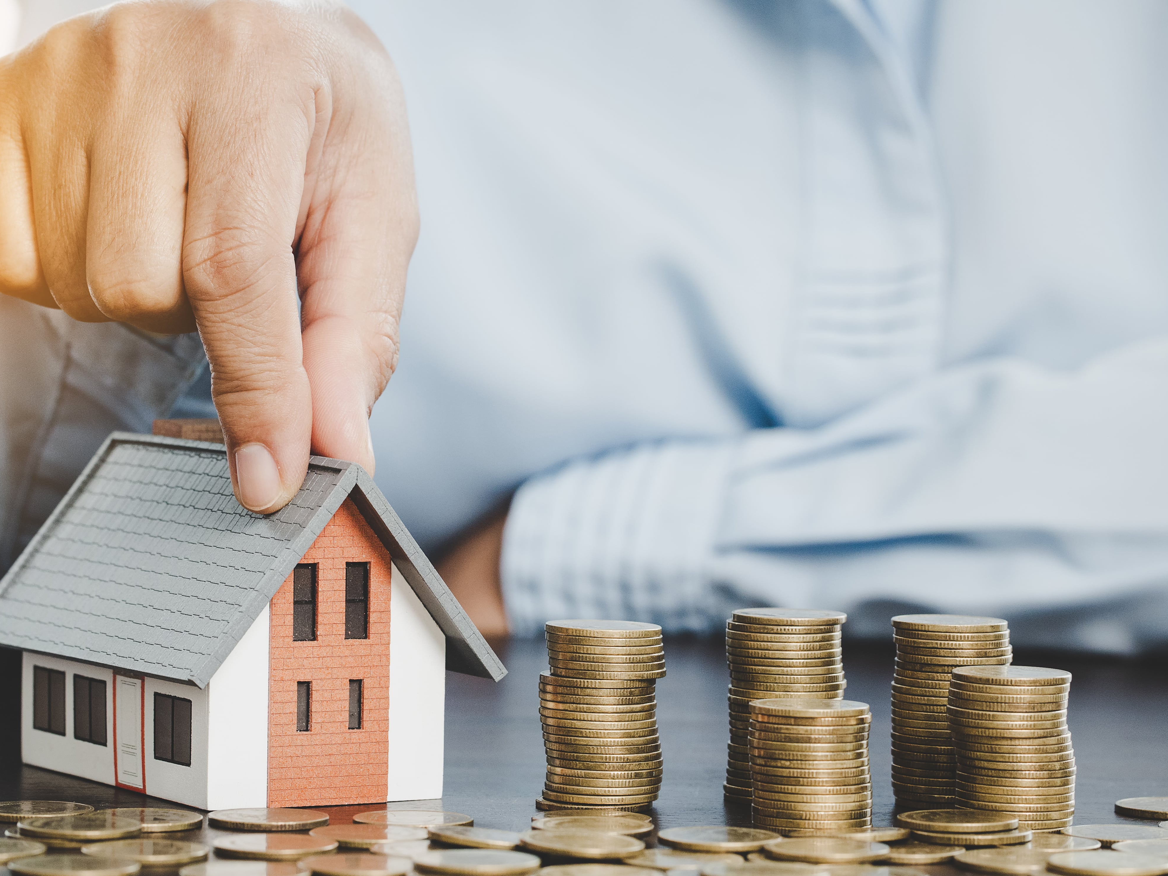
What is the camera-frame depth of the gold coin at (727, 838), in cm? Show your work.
Edge pixels: (658, 838), (780, 838)
Physical span across the line of sight ≈ 2.1 cm
Span in pixels = 780 - 658 = 122 px
Focal length ≈ 5200 px
Depth = focal length × physical span / span in pixels = 5200 × 2.1 / 122 = 89.5 cm
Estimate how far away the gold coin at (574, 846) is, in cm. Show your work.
Edge pixels: (520, 841), (643, 849)
Physical span across the line of sight ≈ 2.1 cm
Span in pixels = √((643 - 520)² + (849 - 841)²) = 123 px
Depth = focal length × physical span / span in pixels = 5200 × 2.1 / 123 = 88.8 cm
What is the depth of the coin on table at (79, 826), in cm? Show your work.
Edge pixels: (18, 832), (139, 823)
Physical span across the line of sight ≈ 2.1 cm
Span in pixels = √((139 - 18)² + (832 - 823)²) = 121 px
Depth = focal length × physical span / span in pixels = 5200 × 2.1 / 121 = 90.2 cm
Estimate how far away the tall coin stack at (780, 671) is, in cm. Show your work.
Edge pixels: (747, 609), (746, 800)
Physical span across the line of sight ≈ 3.5 cm
Span in pixels = √((747 - 746)² + (800 - 609)²) = 191 px
Depth = focal length × physical span / span in pixels = 5200 × 3.5 / 191 = 95.3 cm
